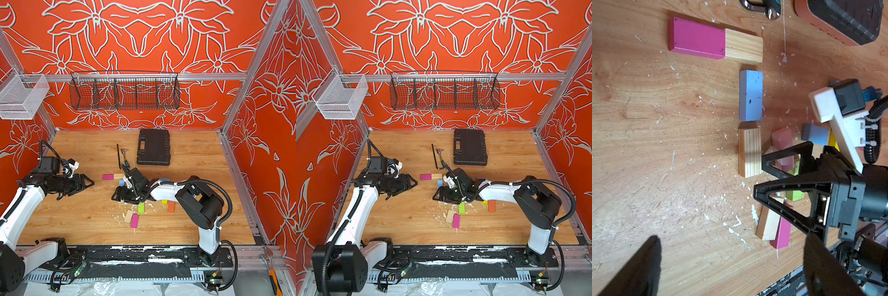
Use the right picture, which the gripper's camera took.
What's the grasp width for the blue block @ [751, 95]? 1.2 in
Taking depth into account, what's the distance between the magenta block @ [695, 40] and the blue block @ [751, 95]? 3.6 in
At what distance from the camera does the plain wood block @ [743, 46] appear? 9.8 in
